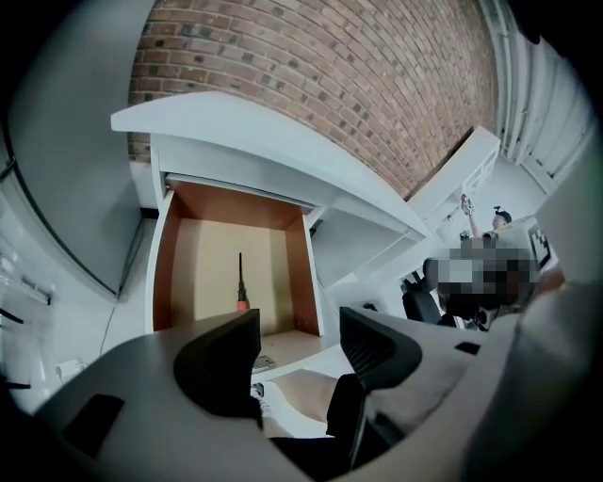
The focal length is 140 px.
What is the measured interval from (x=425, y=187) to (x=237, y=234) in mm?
1694

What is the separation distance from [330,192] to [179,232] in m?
0.340

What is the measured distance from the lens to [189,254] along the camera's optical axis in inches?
10.33

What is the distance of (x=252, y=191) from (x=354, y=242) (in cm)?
71.9

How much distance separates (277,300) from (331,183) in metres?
0.284

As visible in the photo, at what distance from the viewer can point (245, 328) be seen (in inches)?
2.91

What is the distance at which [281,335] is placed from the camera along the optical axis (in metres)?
0.281

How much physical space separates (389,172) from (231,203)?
1.219m

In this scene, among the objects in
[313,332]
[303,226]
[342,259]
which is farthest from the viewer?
[342,259]

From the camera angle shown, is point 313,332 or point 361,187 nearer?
point 361,187

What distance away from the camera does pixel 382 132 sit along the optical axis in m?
0.686

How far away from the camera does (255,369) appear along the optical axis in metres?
0.137

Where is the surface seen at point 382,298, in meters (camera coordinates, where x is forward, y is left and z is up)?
(1.261, -0.817, -0.581)

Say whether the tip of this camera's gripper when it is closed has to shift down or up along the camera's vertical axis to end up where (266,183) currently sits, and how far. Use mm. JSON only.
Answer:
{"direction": "up", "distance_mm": 150}

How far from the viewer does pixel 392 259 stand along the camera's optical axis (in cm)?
90.1

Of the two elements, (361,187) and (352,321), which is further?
(361,187)

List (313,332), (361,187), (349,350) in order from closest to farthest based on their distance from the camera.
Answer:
(349,350) < (361,187) < (313,332)

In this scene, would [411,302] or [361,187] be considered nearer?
[361,187]

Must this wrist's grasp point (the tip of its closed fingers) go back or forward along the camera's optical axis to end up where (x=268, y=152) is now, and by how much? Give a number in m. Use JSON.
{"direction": "forward", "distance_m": 0.023}

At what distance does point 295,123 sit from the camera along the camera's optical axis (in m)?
0.491

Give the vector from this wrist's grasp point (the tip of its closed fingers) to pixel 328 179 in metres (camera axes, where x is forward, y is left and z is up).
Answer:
(0.069, -0.029, 0.136)

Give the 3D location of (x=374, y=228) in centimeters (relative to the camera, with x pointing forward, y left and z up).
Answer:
(71.1, -39.5, 6.9)

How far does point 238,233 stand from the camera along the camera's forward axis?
0.341 meters

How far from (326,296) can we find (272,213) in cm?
82.3

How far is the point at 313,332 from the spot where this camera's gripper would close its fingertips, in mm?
210

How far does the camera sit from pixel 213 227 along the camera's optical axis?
1.021ft

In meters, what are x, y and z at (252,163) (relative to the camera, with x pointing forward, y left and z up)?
(0.188, 0.071, 0.115)
